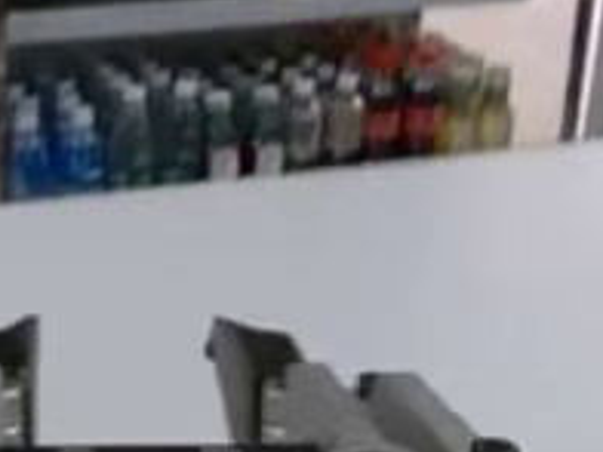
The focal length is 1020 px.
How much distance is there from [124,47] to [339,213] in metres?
1.14

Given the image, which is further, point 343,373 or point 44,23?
point 44,23

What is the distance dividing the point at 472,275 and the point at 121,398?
20.5 cm

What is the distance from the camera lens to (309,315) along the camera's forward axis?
0.48 metres

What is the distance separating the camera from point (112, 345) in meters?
0.44

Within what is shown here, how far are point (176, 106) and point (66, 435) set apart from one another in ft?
3.69

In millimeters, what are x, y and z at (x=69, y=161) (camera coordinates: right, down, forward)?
(-329, -89, 1417)

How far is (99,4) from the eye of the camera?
54.05 inches

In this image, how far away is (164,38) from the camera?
1.69 meters

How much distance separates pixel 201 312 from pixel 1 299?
0.09m

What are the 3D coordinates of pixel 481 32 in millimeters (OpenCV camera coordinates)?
(332, -372, 2028)

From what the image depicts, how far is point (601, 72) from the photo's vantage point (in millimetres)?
1622

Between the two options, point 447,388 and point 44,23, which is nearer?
point 447,388

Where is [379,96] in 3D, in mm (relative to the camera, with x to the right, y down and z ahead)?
(115, -203, 1638)

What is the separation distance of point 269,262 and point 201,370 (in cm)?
10.7

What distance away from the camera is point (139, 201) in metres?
0.58

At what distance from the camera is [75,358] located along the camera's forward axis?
0.43 meters

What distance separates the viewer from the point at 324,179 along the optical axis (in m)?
0.64

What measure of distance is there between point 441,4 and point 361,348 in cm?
123.5

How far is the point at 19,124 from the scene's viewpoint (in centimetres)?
139.2
